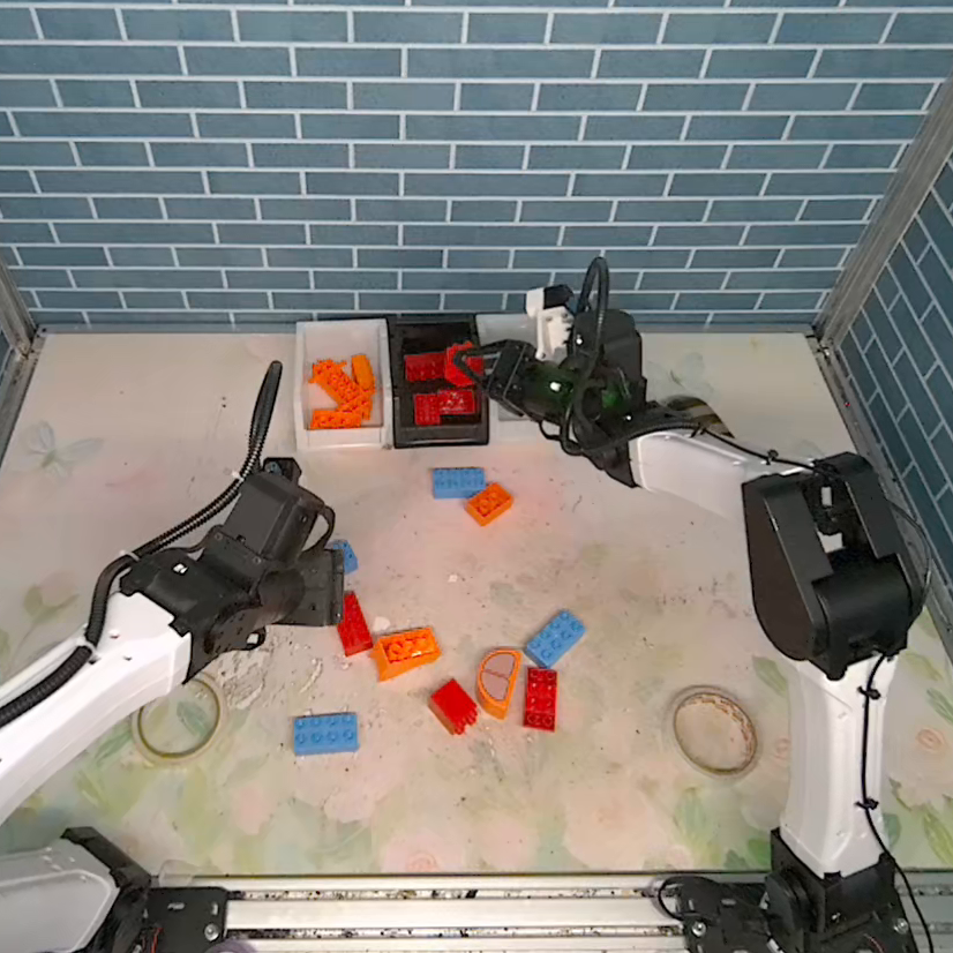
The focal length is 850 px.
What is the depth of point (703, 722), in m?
0.881
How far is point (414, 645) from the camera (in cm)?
91.0
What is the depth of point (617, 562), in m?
0.991
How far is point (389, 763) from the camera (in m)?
0.854
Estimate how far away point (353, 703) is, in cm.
88.9
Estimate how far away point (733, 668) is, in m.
0.917
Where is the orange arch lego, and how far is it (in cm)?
(497, 667), 88.3 cm
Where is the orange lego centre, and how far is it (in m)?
(395, 654), 0.895 m
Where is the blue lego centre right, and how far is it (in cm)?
(562, 635), 92.5 cm
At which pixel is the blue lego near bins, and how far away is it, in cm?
(463, 481), 104.7 cm
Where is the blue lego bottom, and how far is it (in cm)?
(335, 733), 85.3 cm
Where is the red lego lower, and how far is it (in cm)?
(455, 707), 86.7 cm
